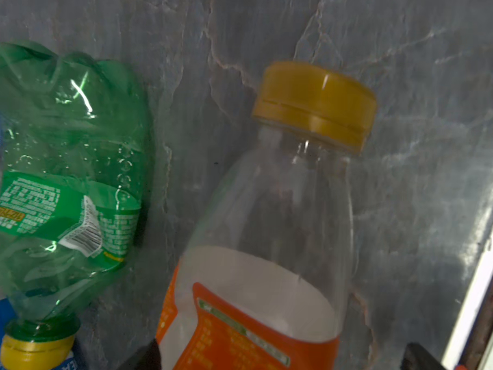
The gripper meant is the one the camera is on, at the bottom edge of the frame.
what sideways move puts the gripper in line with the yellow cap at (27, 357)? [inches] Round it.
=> left 5 inches
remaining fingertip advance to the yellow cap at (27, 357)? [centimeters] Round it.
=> 3 centimeters
